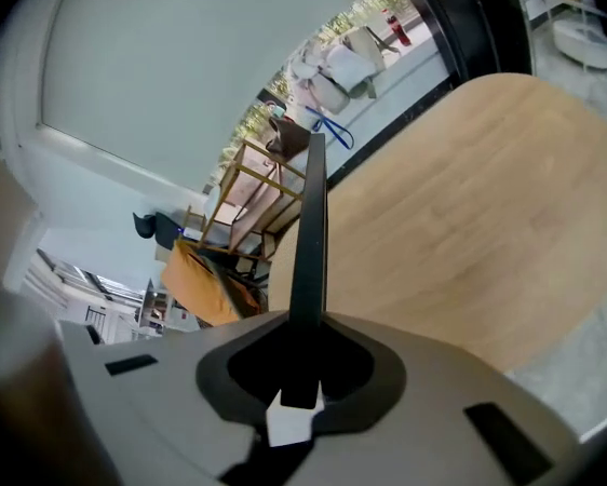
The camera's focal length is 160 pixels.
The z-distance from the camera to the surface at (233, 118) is 80 cm.
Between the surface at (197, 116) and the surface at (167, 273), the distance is 92 cm.
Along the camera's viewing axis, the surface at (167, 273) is 65 cm out.
